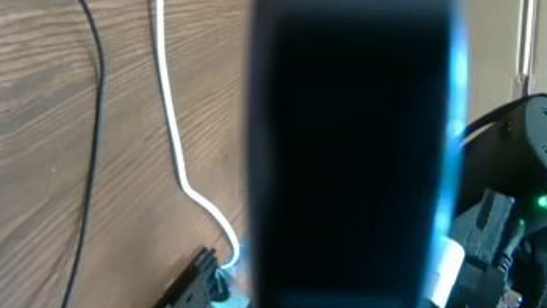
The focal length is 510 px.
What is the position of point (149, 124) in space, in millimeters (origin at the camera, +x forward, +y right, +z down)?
(600, -145, -35)

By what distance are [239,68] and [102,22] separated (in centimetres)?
32.0

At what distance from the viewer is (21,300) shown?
1.473ft

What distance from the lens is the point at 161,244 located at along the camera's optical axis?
0.64 meters

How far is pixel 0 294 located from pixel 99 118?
0.18m

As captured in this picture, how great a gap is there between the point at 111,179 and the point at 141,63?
0.13m

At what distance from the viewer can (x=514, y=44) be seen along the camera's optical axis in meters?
0.85

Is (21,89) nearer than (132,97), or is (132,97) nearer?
(21,89)

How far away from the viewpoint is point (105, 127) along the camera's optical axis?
52.9 centimetres

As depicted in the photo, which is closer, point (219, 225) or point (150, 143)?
point (150, 143)

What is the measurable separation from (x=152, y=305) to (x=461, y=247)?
1.707 feet

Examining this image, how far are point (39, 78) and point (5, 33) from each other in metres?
0.05

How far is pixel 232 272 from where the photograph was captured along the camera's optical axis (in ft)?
2.68

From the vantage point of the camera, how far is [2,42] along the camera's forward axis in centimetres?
41.1

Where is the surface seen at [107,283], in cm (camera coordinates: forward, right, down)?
(55.1, -17.6, 13.7)

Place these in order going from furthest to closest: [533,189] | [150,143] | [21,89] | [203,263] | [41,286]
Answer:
[203,263]
[150,143]
[41,286]
[21,89]
[533,189]

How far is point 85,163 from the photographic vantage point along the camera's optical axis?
507 mm

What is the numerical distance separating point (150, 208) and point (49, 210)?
0.15m

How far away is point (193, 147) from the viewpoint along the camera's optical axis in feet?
2.27

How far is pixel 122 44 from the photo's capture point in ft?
1.79

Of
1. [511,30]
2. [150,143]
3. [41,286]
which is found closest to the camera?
[41,286]

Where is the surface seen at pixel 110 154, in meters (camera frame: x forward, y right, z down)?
(0.540, -0.171, -0.001)
